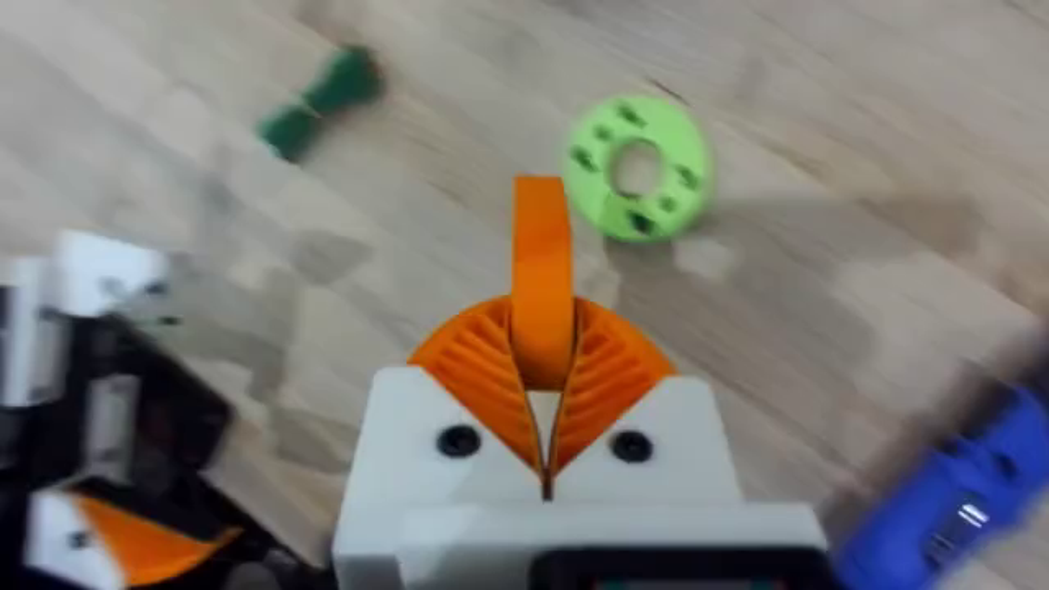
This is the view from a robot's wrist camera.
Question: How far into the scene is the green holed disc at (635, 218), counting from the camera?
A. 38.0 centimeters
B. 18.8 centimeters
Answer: A

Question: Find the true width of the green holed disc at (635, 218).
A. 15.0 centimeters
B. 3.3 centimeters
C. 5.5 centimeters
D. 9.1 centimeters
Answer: D

